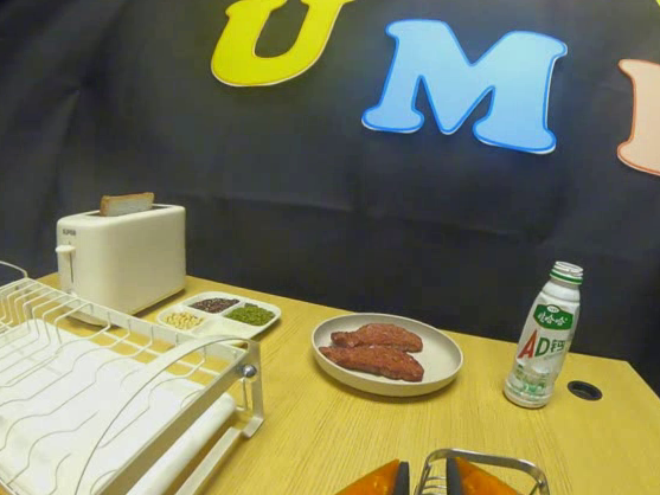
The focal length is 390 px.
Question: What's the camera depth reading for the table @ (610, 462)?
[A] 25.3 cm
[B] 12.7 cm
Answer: [A]

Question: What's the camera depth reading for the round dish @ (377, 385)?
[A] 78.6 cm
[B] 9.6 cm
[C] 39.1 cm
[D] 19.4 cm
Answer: [C]

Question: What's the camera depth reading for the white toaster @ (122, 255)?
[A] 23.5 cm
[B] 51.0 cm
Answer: [B]

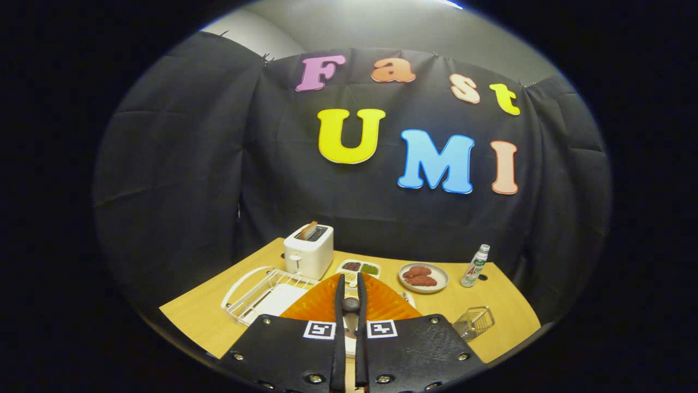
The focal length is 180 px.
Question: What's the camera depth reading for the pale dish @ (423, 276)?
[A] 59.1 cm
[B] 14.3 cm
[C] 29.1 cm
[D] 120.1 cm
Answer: [A]

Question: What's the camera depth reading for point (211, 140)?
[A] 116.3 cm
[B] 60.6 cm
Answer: [B]

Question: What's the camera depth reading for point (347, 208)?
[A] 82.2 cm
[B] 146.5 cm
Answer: [A]

